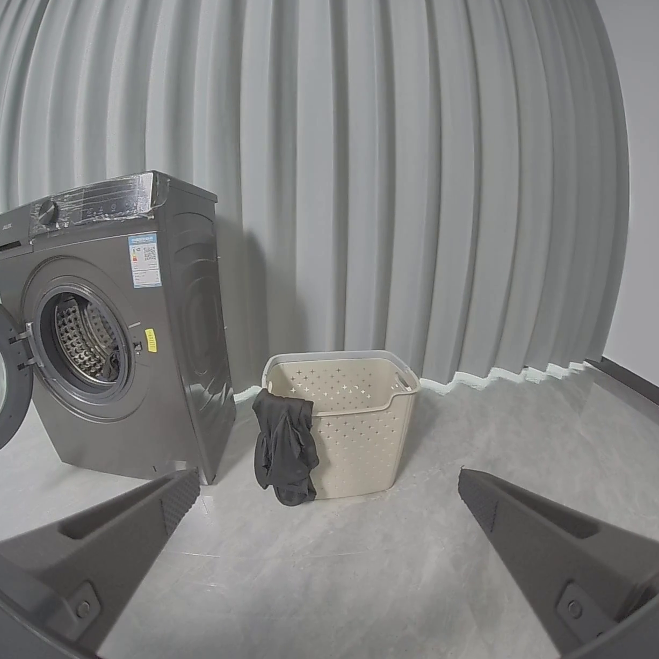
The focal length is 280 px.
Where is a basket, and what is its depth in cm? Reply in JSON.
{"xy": [349, 414], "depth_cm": 63.6}
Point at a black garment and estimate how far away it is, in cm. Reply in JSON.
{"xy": [284, 445], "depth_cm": 57.3}
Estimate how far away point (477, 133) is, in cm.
92.7
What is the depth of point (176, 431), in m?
0.661
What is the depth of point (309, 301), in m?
1.169
